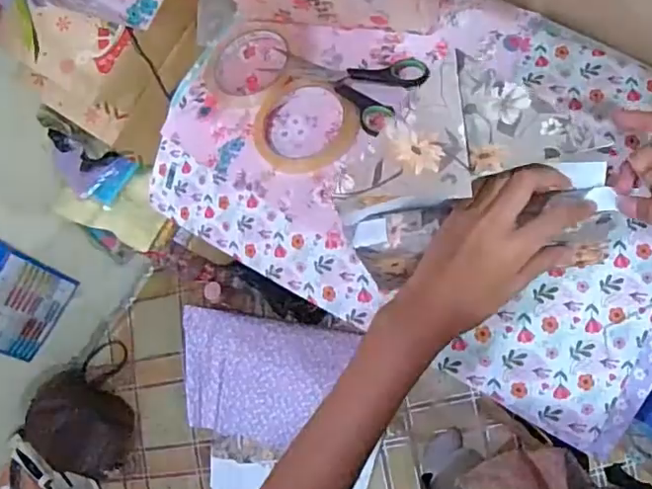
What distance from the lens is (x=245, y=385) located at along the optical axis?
141.9 cm

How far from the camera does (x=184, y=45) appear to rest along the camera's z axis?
3.225 feet

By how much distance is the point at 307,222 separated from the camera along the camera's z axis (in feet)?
1.782

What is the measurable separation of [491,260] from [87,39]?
85.9 centimetres

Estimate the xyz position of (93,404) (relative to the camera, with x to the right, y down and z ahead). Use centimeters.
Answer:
(-66.0, 42.8, 155.6)

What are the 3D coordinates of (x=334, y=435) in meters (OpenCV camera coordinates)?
(0.002, 0.128, 0.398)

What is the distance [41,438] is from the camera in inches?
57.87

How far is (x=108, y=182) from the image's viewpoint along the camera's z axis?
1079 millimetres

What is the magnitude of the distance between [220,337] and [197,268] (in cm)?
17.3

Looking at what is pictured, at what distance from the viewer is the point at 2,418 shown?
140.4cm

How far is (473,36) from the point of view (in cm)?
54.5

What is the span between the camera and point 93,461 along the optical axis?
148.4cm

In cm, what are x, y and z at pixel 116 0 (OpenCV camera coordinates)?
(-15.5, -16.8, 38.7)

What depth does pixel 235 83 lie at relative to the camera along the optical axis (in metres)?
0.604
